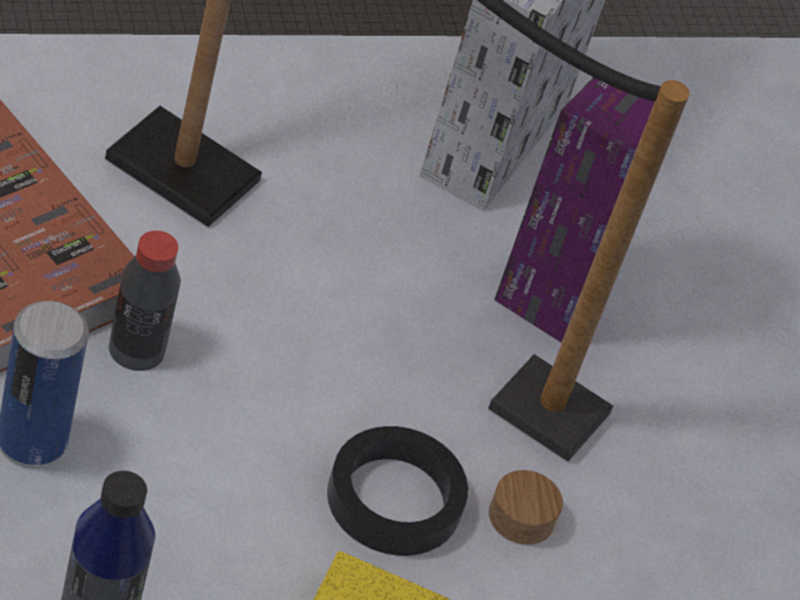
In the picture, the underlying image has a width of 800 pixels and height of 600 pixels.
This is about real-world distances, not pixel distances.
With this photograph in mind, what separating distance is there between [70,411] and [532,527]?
35.6cm

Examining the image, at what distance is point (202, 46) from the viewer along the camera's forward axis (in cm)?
215.2

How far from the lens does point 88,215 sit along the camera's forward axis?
2170 mm

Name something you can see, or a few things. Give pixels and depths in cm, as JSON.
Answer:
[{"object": "can", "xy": [42, 382], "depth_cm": 196.4}]

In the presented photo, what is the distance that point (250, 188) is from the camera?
226.5 cm

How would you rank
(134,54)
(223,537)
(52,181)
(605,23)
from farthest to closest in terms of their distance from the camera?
(605,23) > (134,54) > (52,181) > (223,537)

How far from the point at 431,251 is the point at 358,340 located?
0.400 ft

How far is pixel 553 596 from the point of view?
2.062m

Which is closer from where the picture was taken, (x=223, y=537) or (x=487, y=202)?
(x=223, y=537)

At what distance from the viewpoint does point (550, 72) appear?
2264mm

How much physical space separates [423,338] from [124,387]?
25.0cm

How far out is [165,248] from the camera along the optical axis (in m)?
2.046

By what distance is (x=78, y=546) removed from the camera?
186.6 cm

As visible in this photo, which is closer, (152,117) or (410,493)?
(410,493)

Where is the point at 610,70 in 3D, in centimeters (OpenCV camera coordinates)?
(14.7, -16.1, 193.5)

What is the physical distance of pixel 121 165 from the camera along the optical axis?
2249 millimetres

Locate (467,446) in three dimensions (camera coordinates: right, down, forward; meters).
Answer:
(0.052, 0.113, 2.139)

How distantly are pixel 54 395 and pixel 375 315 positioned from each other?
1.077 feet
